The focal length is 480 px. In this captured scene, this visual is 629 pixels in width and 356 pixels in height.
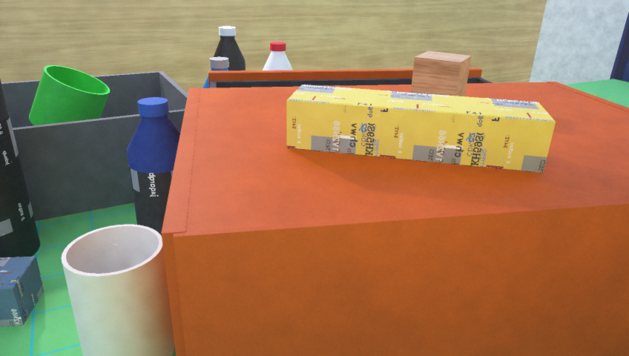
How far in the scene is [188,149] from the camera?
355 mm

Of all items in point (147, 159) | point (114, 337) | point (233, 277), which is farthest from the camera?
point (147, 159)

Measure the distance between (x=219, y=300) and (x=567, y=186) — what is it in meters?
0.234

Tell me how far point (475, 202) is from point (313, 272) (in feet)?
0.352

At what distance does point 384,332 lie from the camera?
29.9cm

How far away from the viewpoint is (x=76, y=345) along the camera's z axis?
410 mm

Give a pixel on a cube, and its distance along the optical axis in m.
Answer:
(440, 73), 0.472 m

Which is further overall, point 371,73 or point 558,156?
point 371,73

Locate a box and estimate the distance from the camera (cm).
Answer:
(420,127), 33.7 cm

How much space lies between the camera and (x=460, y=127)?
0.331m

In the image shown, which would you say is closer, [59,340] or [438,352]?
[438,352]

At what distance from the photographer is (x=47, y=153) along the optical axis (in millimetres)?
575

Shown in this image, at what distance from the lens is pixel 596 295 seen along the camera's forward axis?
0.322m

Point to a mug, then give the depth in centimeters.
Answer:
[67,99], 65.1 centimeters

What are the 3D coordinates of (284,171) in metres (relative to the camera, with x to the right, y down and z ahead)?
(-0.020, -0.004, 0.323)

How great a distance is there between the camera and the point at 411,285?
0.943 feet

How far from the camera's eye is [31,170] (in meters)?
0.574

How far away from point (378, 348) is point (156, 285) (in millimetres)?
173

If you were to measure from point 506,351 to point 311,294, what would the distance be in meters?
0.152

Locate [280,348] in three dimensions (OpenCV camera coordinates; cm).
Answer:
(-2.1, 10.3, 28.8)
